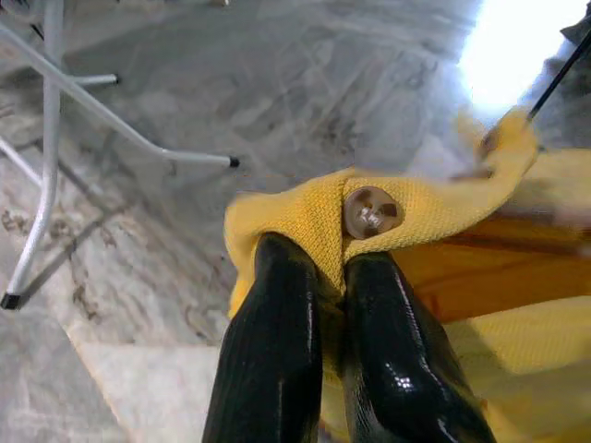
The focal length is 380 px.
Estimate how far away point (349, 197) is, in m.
0.084
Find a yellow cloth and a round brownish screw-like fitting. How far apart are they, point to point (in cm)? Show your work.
Yellow cloth: pixel (510, 350), depth ≈ 9.1 cm
Round brownish screw-like fitting: pixel (372, 212), depth ≈ 8.2 cm
Difference in the image plane ≈ 4.9 cm
Depth difference = 9.1 − 8.2 = 0.9 cm
Distance = √(difference in the image plane² + depth difference²) = √(4.9² + 0.9²) = 5.0 cm
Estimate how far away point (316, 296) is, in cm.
6.8
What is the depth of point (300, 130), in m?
1.154
